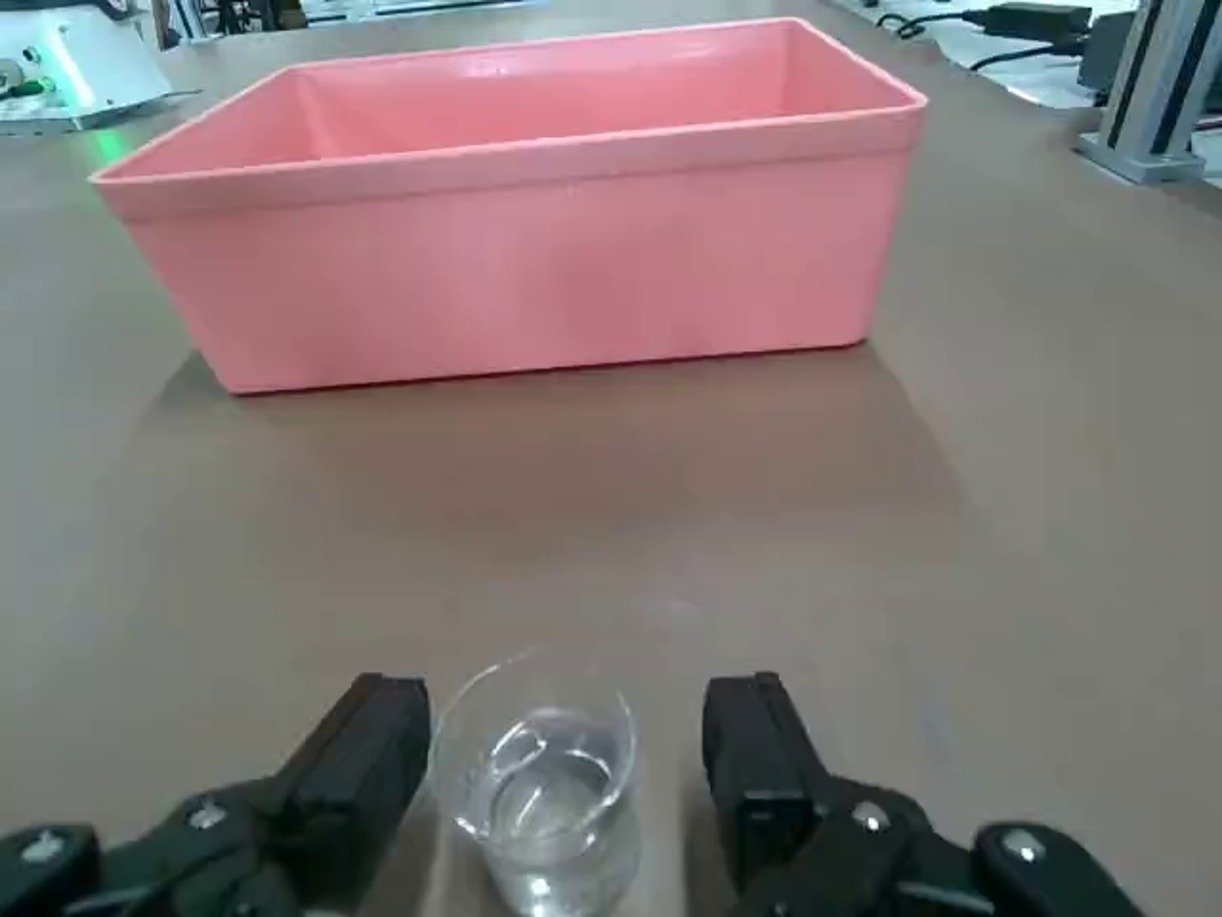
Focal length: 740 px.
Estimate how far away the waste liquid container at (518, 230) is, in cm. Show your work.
Physical size: about 30.1 cm
Edges: (133, 236), (906, 174)
Size in the image = sqrt((906 - 133)^2 + (236 - 174)^2) = 775 px
Depth = focal length * physical size / size in the image = 740 * 30.1 / 775 = 28.7 cm
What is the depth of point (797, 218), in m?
0.29
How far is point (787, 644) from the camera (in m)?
0.21
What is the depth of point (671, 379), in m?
0.33
